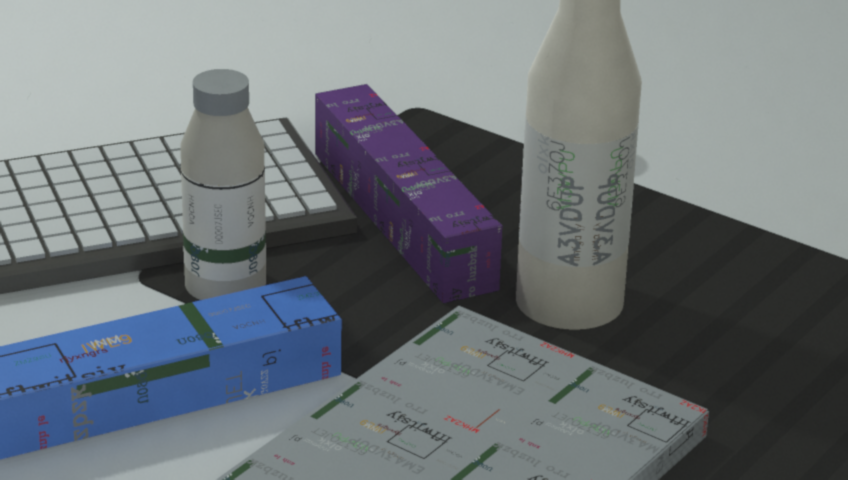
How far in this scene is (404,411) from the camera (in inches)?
44.81

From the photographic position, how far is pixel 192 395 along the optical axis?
3.791 feet

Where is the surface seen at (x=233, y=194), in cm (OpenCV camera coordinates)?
(-10.2, -2.4, 121.6)

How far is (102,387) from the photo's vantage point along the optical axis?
1128 mm

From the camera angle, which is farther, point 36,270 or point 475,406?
point 36,270

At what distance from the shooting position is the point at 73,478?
1.113 metres

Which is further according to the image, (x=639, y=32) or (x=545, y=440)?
(x=639, y=32)

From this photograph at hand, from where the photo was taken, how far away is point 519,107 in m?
1.465

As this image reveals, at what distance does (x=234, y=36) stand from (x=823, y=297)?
47.8 cm

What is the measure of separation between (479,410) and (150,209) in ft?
0.879

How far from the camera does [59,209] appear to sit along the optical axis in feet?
4.269

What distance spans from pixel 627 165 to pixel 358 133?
7.89 inches

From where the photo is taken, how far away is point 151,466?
1123mm

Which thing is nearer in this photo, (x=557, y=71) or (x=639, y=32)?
(x=557, y=71)

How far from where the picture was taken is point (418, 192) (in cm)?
127.5

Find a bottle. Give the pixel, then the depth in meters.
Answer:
[223,189], 1.213 meters

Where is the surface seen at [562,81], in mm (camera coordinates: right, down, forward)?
(71, -82, 1168)

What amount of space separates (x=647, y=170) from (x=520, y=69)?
0.154 metres
